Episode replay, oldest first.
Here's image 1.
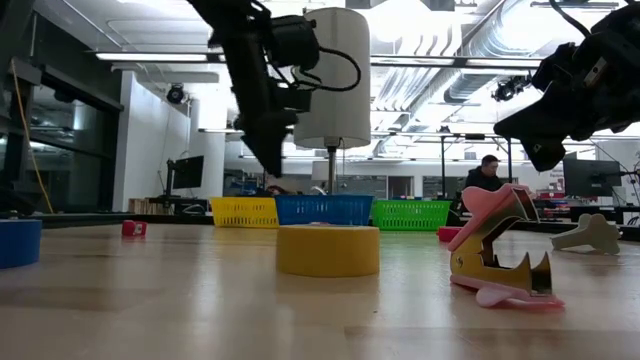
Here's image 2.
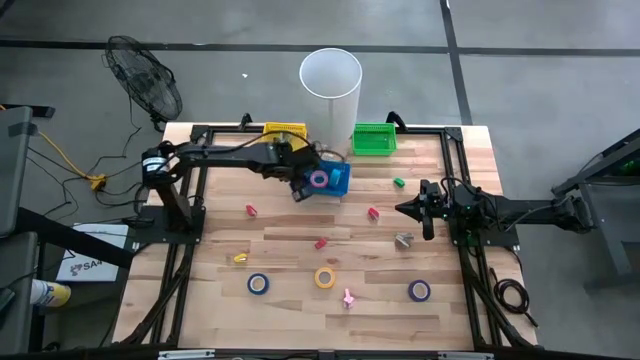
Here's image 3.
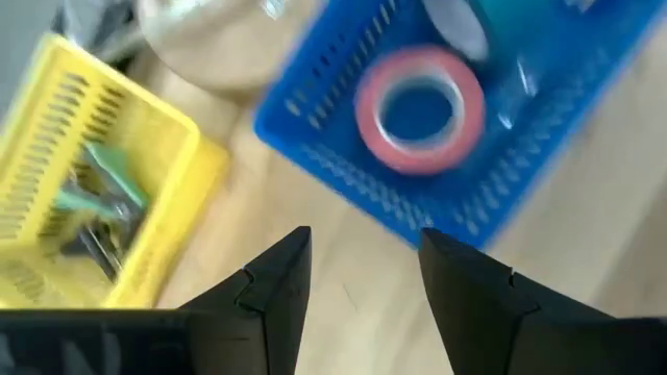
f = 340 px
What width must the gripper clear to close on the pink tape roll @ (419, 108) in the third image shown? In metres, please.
About 0.058 meters across.
